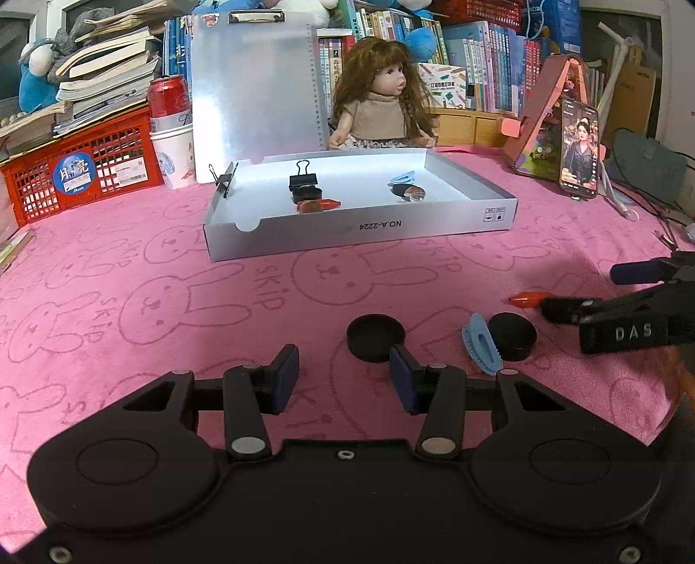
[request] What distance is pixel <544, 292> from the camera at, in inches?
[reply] About 8.2 inches.
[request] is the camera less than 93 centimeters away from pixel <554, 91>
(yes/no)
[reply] yes
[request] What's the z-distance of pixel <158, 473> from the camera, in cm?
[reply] Roughly 4.5 centimeters from the viewpoint.
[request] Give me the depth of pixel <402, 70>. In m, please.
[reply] The camera is 0.471 meters from pixel <402, 70>.
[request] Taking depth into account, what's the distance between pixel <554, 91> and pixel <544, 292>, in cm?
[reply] It comes to 43.2 centimeters.
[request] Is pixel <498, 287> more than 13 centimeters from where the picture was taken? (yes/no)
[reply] yes
